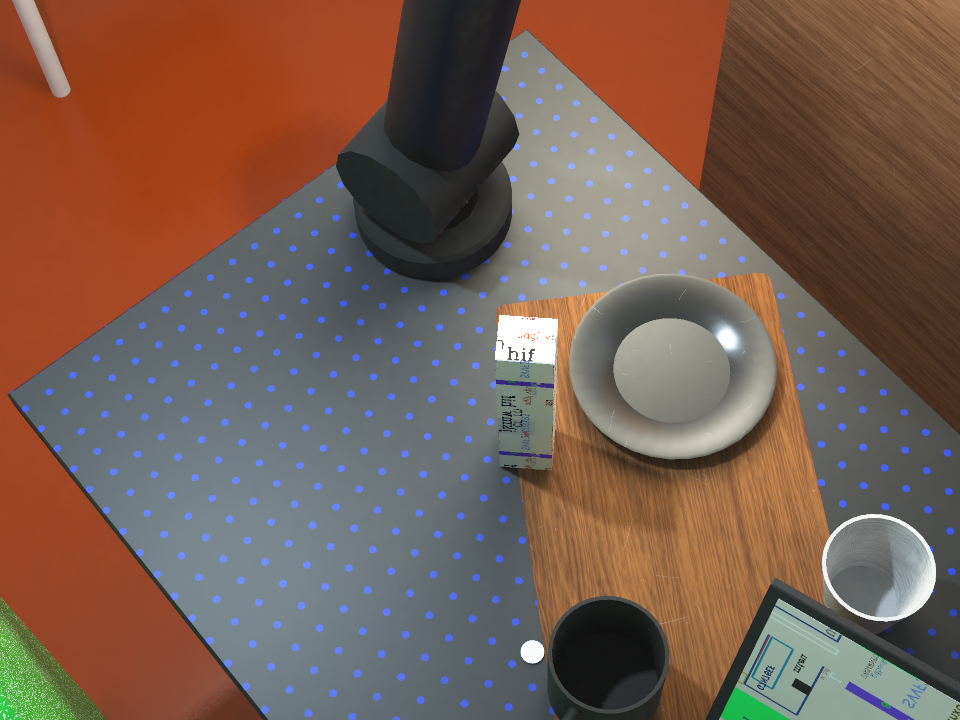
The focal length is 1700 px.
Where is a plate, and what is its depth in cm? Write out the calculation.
Location: (672, 366)
Opposite edges: (569, 366), (776, 366)
Apparent span = 776 − 569 = 207 px
Physical span ≈ 17.6 cm
Distance from the camera = focal length × physical span / apparent span = 1700 × 17.6 / 207 = 144.5 cm
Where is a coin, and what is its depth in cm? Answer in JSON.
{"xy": [532, 652], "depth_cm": 135.9}
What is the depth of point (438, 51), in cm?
122.3
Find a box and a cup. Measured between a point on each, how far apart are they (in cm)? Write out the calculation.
Box: pixel (526, 391), depth ≈ 129.4 cm
Cup: pixel (877, 571), depth ≈ 137.8 cm
Gap in the image plane ≈ 32.2 cm
Depth gap = 137.8 − 129.4 = 8.4 cm
Total distance = √(gap in the image plane² + depth gap²) = √(32.2² + 8.4²) = 33.3 cm
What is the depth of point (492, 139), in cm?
142.9
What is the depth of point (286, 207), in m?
1.553
